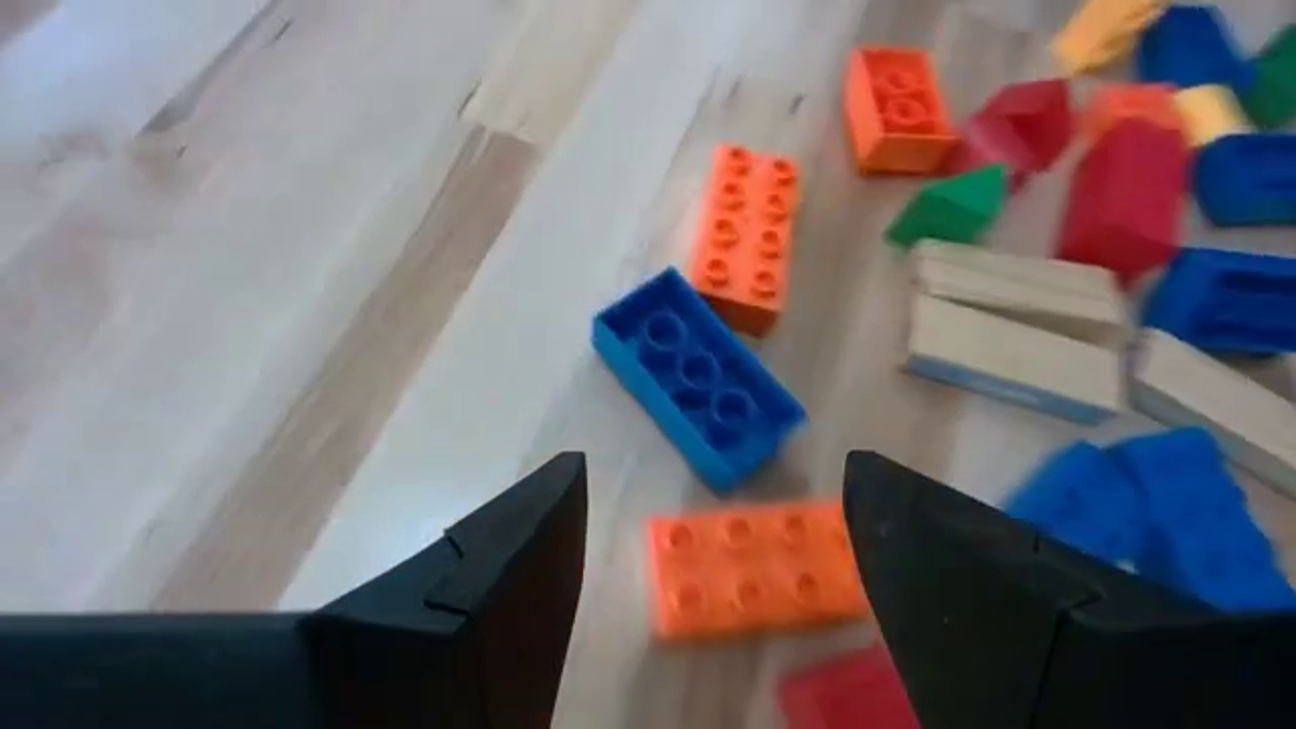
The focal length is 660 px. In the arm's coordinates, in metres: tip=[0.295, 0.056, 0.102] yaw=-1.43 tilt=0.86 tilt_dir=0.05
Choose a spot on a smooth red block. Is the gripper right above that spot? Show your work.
Smooth red block: pixel (1122, 223)
Going straight down, the gripper lands at: (663, 576)
Offset right in the image ≈ 0.166 m
Offset up in the image ≈ 0.123 m
Image right, in the arm's axes = (cos(yaw), sin(yaw)) = (cos(-1.43), sin(-1.43)) = (0.140, -0.990)
Image up, in the arm's axes = (-sin(yaw), cos(yaw)) = (0.990, 0.140)
Move = offset right × image right + offset up × image up = 0.166 × (0.140, -0.990) + 0.123 × (0.990, 0.140) = (0.145, -0.147) m
New position = tip + move = (0.295, 0.056) + (0.145, -0.147) = (0.440, -0.091) m
Length of the move = √(0.145² + (-0.147)²) = 0.206 m
Lined up (within 0.02 m)? 0.206 ≥ 0.02, so no
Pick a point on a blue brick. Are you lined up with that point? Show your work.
Blue brick: pixel (1244, 173)
Going straight down, the gripper lands at: (663, 576)
Offset right in the image ≈ 0.240 m
Offset up in the image ≈ 0.163 m
Image right, in the arm's axes = (cos(yaw), sin(yaw)) = (cos(-1.43), sin(-1.43)) = (0.140, -0.990)
Image up, in the arm's axes = (-sin(yaw), cos(yaw)) = (0.990, 0.140)
Move = offset right × image right + offset up × image up = 0.240 × (0.140, -0.990) + 0.163 × (0.990, 0.140) = (0.195, -0.215) m
New position = tip + move = (0.295, 0.056) + (0.195, -0.215) = (0.490, -0.159) m
Length of the move = √(0.195² + (-0.215)²) = 0.290 m
Lined up (within 0.02 m)? 0.290 ≥ 0.02, so no
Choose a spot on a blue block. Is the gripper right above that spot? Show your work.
Blue block: pixel (725, 414)
Going straight down, the gripper lands at: (663, 576)
Offset right in the image ≈ 0.019 m
Offset up in the image ≈ 0.047 m
Image right, in the arm's axes = (cos(yaw), sin(yaw)) = (cos(-1.43), sin(-1.43)) = (0.140, -0.990)
Image up, in the arm's axes = (-sin(yaw), cos(yaw)) = (0.990, 0.140)
Move = offset right × image right + offset up × image up = 0.019 × (0.140, -0.990) + 0.047 × (0.990, 0.140) = (0.049, -0.012) m
New position = tip + move = (0.295, 0.056) + (0.049, -0.012) = (0.344, 0.044) m
Length of the move = √(0.049² + (-0.012)²) = 0.050 m
Lined up (within 0.02 m)? 0.050 ≥ 0.02, so no
